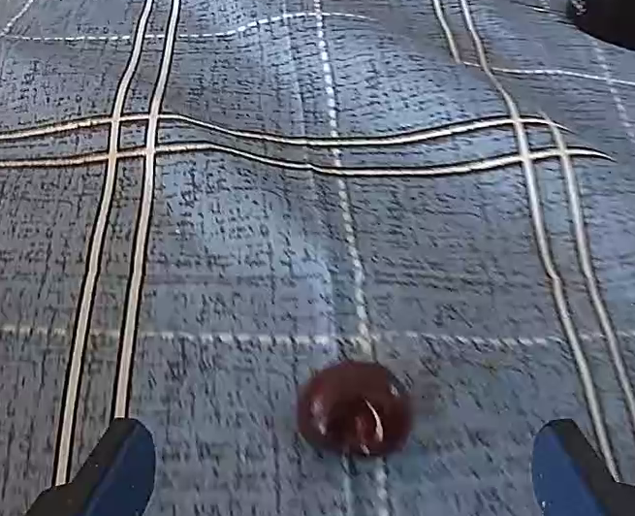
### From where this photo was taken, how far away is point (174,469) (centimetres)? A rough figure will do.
Approx. 14 cm

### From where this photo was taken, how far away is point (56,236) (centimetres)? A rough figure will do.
Approx. 18 cm

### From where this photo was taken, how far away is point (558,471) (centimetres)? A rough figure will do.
Approx. 10 cm

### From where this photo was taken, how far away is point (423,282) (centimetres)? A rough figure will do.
Approx. 18 cm

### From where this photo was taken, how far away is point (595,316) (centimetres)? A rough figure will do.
Approx. 19 cm

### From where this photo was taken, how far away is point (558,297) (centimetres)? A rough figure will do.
Approx. 19 cm

